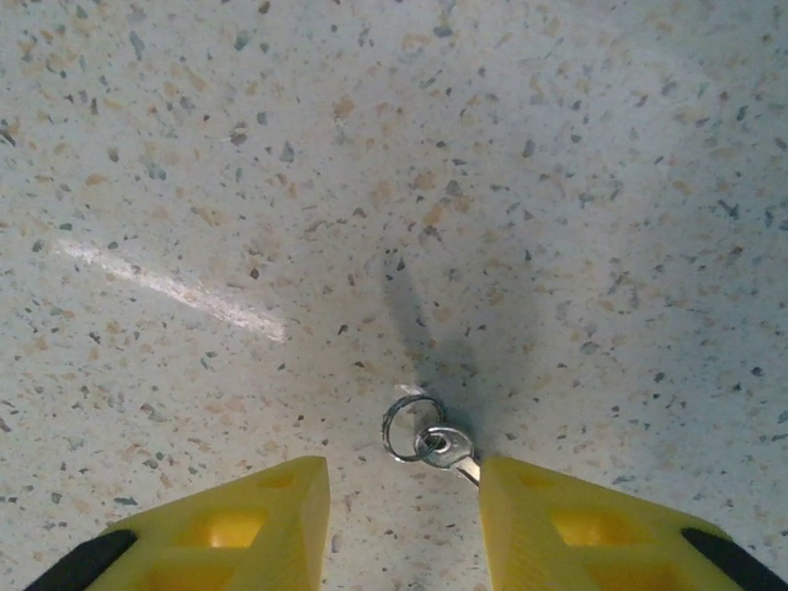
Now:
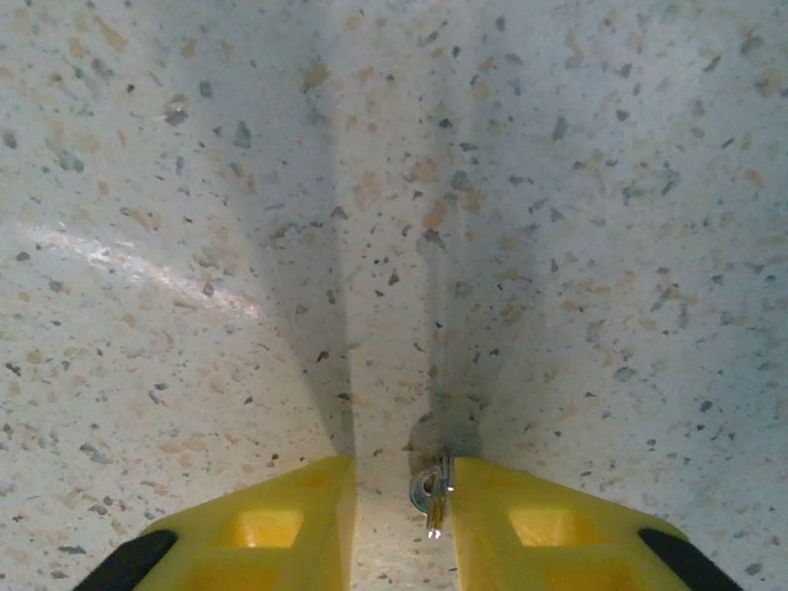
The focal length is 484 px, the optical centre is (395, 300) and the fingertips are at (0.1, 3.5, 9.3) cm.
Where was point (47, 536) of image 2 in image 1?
[106, 487]
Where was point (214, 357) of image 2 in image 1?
[256, 329]
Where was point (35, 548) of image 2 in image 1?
[95, 499]
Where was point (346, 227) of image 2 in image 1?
[364, 223]
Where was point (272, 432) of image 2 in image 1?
[299, 395]
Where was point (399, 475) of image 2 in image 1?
[405, 436]
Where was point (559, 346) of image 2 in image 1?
[534, 323]
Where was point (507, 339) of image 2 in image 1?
[492, 316]
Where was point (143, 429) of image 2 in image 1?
[194, 391]
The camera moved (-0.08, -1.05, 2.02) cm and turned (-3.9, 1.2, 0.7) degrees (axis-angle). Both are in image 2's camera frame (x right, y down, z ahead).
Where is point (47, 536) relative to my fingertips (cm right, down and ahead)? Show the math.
Match in image 1: (106, 487)
Lens distortion: small
Corrected for the turn = (106, 487) rotated by (3.9, -1.2, -0.7) degrees = (101, 456)
Shift in y = 456 − 536 = -80 px
Pixels from centre = 456 − 300 = 156 px
Depth = (focal length × move down − pixels from centre × move ahead) ÷ shift = (484 × (-1.05) − 156 × 2.02) ÷ (-80) = (-508.2 − 315.12) ÷ (-80) = -823.32 ÷ (-80) = 10.3 cm
Right of the camera = (x − centre x) × depth ÷ focal length = (47 − 395) × 10.3 ÷ 484 = -7.4 cm
Down from the camera = (y − centre y) × depth ÷ focal length = (536 − 300) × 10.3 ÷ 484 = 5.0 cm
Offset = (right, down, depth) − fingertips = (-7.4, 5.0, 10.3) − (0.1, 3.5, 9.3) = (-7.5, 1.5, 1.0) cm
Between the fingers? no
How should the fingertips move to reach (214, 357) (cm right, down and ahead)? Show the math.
Match in image 1: (256, 329)
Lens distortion: small
Corrected for the turn = (256, 329) rotated by (3.9, -1.2, -0.7) degrees = (245, 298)
Shift in y = 298 − 357 = -59 px
Pixels from centre = 298 − 300 = -2 px
Depth = (focal length × move down − pixels from centre × move ahead) ÷ shift = (484 × (-1.05) − (-2) × 2.02) ÷ (-59) = (-508.2 − (-4.04)) ÷ (-59) = -504.16 ÷ (-59) = 8.5 cm
Right of the camera = (x − centre x) × depth ÷ focal length = (214 − 395) × 8.5 ÷ 484 = -3.2 cm
Down from the camera = (y − centre y) × depth ÷ focal length = (357 − 300) × 8.5 ÷ 484 = 1.0 cm
Offset = (right, down, depth) − fingertips = (-3.2, 1.0, 8.5) − (0.1, 3.5, 9.3) = (-3.3, -2.5, -0.8) cm
Between the fingers? no
